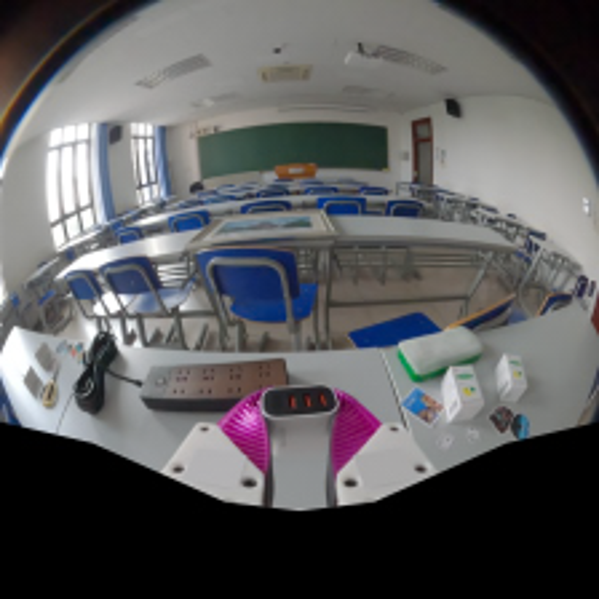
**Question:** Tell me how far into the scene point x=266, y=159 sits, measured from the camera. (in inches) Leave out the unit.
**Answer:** 220.3

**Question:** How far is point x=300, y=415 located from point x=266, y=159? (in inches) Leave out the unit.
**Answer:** 268.0

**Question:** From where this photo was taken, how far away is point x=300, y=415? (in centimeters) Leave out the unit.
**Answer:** 9.8

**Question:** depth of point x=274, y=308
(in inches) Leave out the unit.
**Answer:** 40.9

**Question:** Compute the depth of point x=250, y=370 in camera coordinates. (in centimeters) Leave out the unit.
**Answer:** 32.3

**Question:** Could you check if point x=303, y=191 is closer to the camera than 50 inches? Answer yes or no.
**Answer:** no

